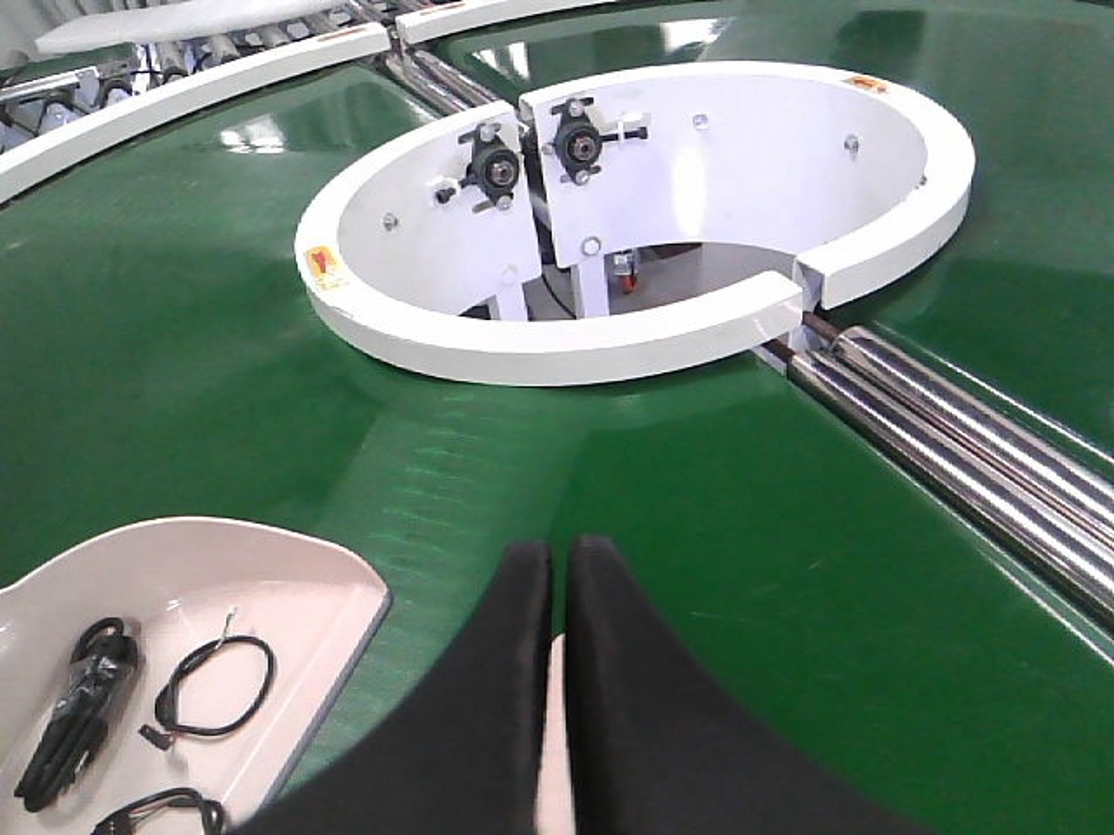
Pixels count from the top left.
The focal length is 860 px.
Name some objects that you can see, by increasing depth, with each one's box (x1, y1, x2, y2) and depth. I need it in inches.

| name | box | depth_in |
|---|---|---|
| black cable | [139, 635, 275, 750] | 18.0 |
| black handheld tool | [14, 618, 138, 812] | 18.2 |
| black cable | [70, 616, 125, 663] | 19.2 |
| white curved plastic frame | [0, 517, 388, 835] | 19.6 |
| white curved plastic frame | [296, 63, 975, 386] | 37.1 |
| white curved plastic frame | [0, 24, 390, 204] | 44.7 |
| metal rail | [0, 66, 103, 104] | 64.7 |

